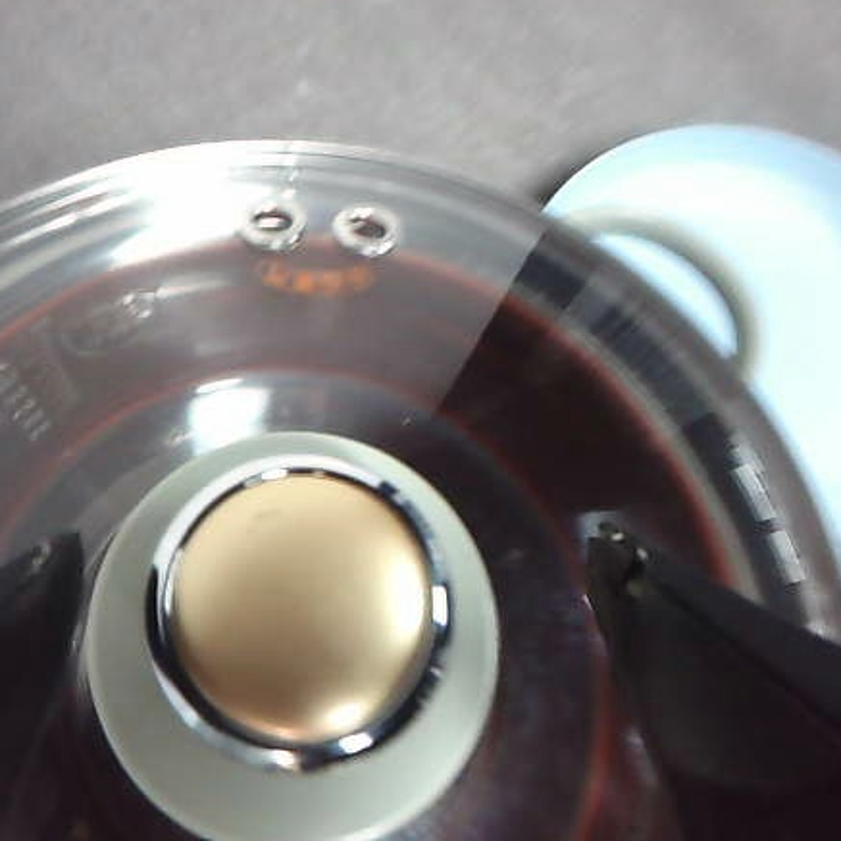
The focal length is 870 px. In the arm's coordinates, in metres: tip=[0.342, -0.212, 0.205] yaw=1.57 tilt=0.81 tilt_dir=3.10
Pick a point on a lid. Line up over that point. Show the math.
Lid: at (253, 364)
Spot straight below the gripper: (336, 561)
Gap right in the image ≈ -0.020 m
Gap up in the image ≈ 0.078 m
Image right, in the arm's axes = (cos(yaw), sin(yaw)) = (cos(1.57), sin(1.57)) = (0.001, 1.000)
Image up, in the arm's axes = (-sin(yaw), cos(yaw)) = (-1.000, 0.001)
Move = gap right · image right + gap up · image up = -0.020 · (0.001, 1.000) + 0.078 · (-1.000, 0.001) = (-0.078, -0.020) m
Target = tip + move = (0.342, -0.212) + (-0.078, -0.020) = (0.264, -0.232) m
Distance to move = √((-0.078)² + (-0.020)²) = 0.081 m
Lined up before moving (within 0.02 m)? 0.081 ≥ 0.02, so no
